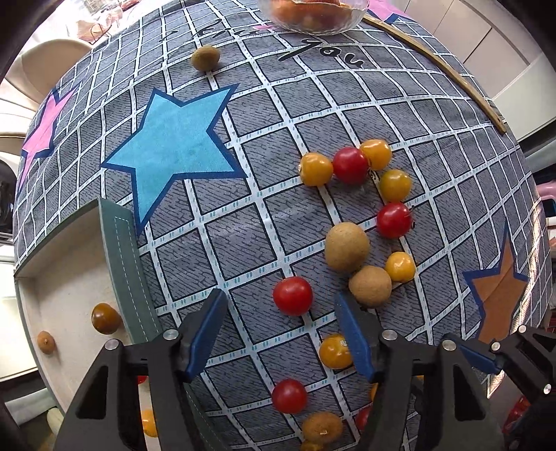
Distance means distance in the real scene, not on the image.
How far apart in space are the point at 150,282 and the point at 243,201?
81 millimetres

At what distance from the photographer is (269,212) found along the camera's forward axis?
0.414 ft

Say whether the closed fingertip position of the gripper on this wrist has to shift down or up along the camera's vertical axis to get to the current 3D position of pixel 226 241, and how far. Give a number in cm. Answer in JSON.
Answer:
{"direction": "up", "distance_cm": 3.2}

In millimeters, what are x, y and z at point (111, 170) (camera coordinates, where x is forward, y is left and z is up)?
(130, 139, 54)

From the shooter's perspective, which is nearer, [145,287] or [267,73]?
[145,287]

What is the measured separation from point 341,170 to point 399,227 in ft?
0.15

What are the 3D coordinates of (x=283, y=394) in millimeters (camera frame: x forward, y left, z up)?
(99, -2, -91)

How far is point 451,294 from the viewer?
4.69 inches

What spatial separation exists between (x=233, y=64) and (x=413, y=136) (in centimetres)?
16.3

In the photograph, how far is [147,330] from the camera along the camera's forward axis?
99mm

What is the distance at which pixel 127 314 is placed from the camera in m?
0.09

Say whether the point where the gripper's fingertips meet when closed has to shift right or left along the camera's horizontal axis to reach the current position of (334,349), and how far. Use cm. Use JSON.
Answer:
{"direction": "right", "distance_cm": 3.0}

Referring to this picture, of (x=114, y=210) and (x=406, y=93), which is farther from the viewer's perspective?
(x=406, y=93)

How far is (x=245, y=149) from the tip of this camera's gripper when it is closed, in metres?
0.09

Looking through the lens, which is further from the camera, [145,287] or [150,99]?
[150,99]

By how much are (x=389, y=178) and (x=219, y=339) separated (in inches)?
5.64

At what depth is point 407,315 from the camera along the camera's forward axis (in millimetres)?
118

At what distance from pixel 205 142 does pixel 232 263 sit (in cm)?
8.5

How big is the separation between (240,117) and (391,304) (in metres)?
0.16

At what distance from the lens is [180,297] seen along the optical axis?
12.0cm

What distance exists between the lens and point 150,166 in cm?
13.0

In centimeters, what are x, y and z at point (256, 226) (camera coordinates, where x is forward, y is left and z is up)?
(12.4, 1.4, 0.6)

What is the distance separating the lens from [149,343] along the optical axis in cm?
6.4

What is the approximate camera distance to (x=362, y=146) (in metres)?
0.12

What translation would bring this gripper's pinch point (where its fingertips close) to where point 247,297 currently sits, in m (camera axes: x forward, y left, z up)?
(-0.011, 0.018, -0.001)
